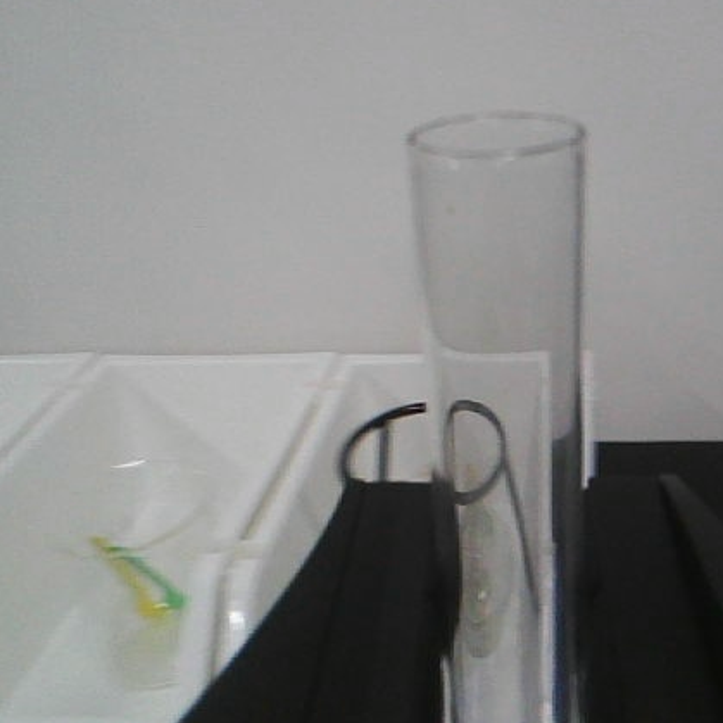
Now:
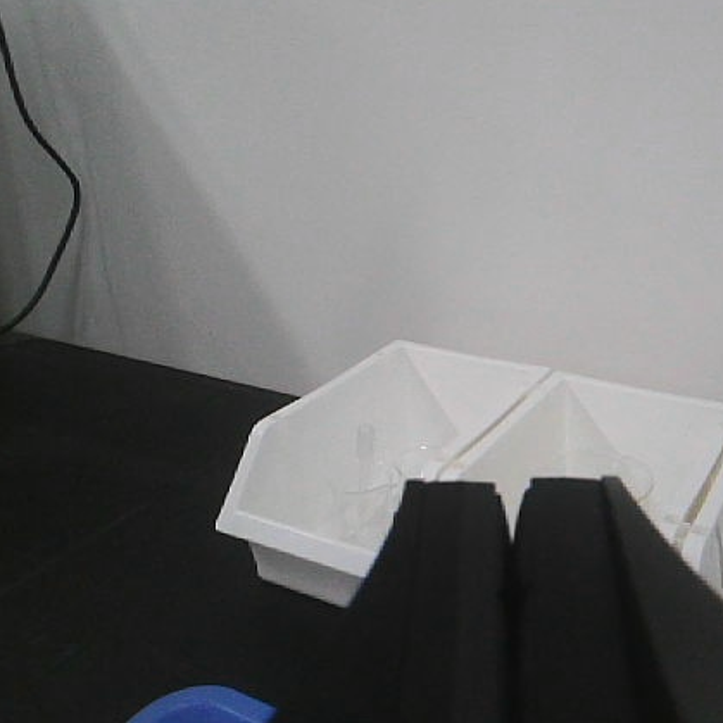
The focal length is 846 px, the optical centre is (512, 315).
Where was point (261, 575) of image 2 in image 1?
out of view
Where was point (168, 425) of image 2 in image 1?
out of view
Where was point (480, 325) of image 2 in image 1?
[0, 308]
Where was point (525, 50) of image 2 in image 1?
out of view
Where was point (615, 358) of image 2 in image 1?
[185, 318]
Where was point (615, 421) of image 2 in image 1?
[189, 402]
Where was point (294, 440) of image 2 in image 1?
out of view
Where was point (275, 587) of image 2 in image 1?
out of view
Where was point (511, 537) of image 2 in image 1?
on the gripper
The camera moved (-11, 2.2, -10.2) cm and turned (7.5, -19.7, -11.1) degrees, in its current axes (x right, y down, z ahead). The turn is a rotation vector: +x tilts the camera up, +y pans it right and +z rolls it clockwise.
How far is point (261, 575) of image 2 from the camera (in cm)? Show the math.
Same point in image 1: out of view, so can't triangulate
Estimated depth ~ 62.1 cm
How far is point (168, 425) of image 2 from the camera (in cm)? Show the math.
Same point in image 1: out of view, so can't triangulate
Estimated depth ~ 85.9 cm
